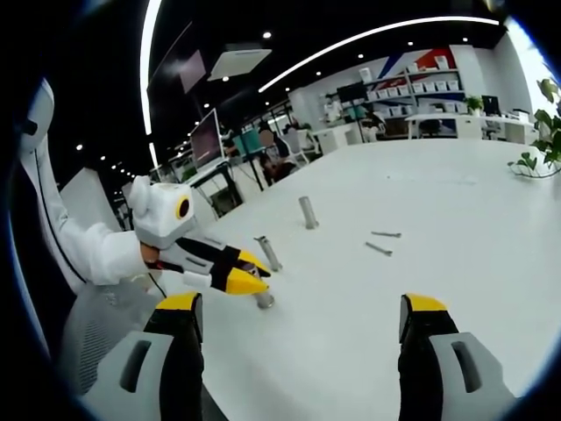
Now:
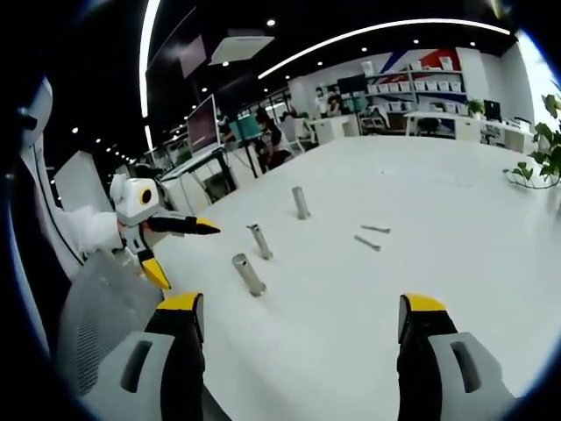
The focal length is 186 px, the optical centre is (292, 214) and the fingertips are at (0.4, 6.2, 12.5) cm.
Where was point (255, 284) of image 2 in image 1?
[263, 297]
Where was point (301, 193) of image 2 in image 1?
[308, 202]
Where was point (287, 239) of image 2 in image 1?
[297, 249]
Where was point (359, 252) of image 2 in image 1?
[370, 258]
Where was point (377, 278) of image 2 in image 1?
[389, 284]
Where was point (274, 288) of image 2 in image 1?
[283, 298]
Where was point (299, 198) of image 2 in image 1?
[306, 208]
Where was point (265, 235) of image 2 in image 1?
[273, 247]
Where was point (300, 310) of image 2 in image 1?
[310, 320]
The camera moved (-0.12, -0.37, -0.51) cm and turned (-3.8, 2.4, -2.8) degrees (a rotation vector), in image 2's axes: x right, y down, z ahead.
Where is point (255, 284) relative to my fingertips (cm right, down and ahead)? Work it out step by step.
In image 1: (263, 297)
Lens distortion: small
Without the rotation = (263, 297) rotated by (3.8, -2.4, 2.8) degrees = (252, 282)
Disparity in x = 252 − 255 = -3 px, too small to triangulate
Depth by eye ≈ 22.9 cm
Right of the camera ≈ -4.9 cm
Down from the camera ≈ 9.3 cm
Offset = (right, down, depth) − fingertips = (-4.9, 9.3, 22.9) − (0.4, 6.2, 12.5) = (-5.3, 3.1, 10.4) cm
Would the fingertips close on that exact spot? no
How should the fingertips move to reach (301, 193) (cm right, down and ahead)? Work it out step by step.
In image 1: (308, 202)
Lens distortion: small
Without the rotation = (308, 202) rotated by (3.8, -2.4, 2.8) degrees = (301, 190)
Disparity in y = 190 − 193 = -3 px, too small to triangulate
Depth by eye ≈ 35.6 cm
Right of the camera = (x − centre x) × depth ÷ focal length = (301 − 292) × 35.6 ÷ 186 = 1.7 cm
Down from the camera = (y − centre y) × depth ÷ focal length = (193 − 214) × 35.6 ÷ 186 = -4.0 cm
Offset = (right, down, depth) − fingertips = (1.7, -4.0, 35.6) − (0.4, 6.2, 12.5) = (1.3, -10.2, 23.1) cm
Would the fingertips close on that exact spot? no
